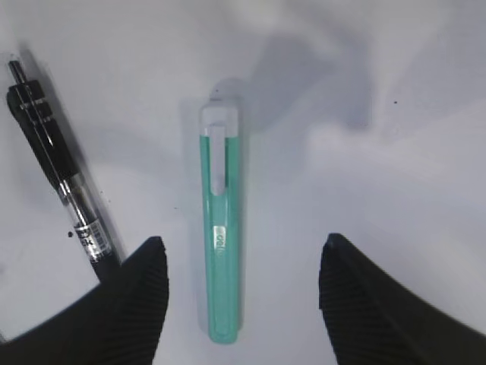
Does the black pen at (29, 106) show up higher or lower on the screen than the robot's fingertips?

In the shot, the black pen at (29, 106) appears higher than the robot's fingertips.

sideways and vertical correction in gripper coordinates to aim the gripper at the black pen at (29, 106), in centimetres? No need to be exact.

Shift 8 cm left and 3 cm up.

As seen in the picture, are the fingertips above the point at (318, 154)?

No.

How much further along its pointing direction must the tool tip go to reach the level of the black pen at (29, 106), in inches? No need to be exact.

Around 2 in to go.

